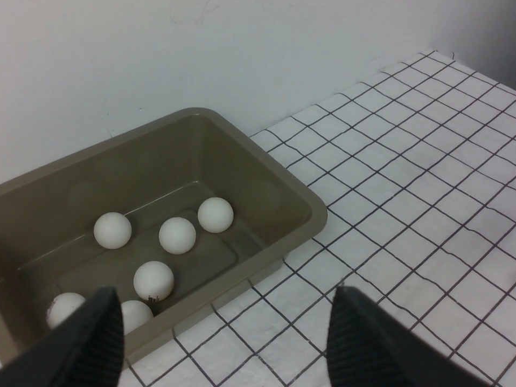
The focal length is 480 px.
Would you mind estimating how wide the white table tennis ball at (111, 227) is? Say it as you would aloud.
Four centimetres.
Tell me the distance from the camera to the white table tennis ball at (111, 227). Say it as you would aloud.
Fifty-one centimetres.
